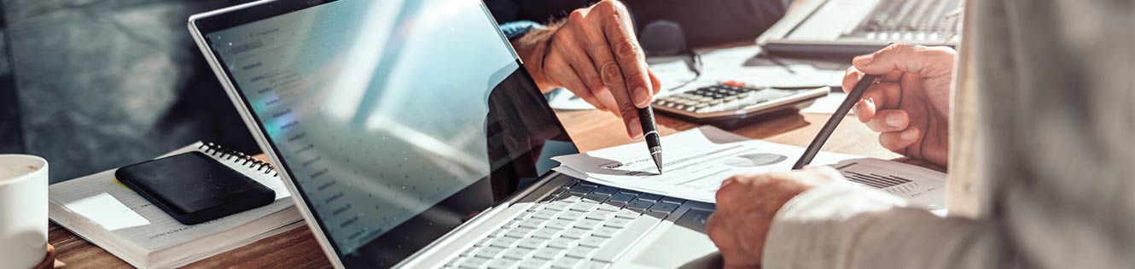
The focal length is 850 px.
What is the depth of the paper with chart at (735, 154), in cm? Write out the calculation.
Edges: (558, 156), (935, 208)
True size across the line of sight: about 33.1 cm
Size in the image = sqrt((935 - 558)^2 + (208 - 156)^2) = 381 px
Depth = focal length * true size / size in the image = 850 * 33.1 / 381 = 73.8 cm
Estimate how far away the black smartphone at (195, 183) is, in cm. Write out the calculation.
Edges: (114, 172), (275, 194)
True size across the line of sight: about 13.0 cm
Size in the image = sqrt((275 - 114)^2 + (194 - 172)^2) = 162 px
Depth = focal length * true size / size in the image = 850 * 13.0 / 162 = 68.2 cm
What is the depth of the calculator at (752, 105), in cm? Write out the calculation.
Edges: (652, 107), (830, 89)
True size across the line of sight: about 20.3 cm
Size in the image = sqrt((830 - 652)^2 + (107 - 89)^2) = 179 px
Depth = focal length * true size / size in the image = 850 * 20.3 / 179 = 96.4 cm
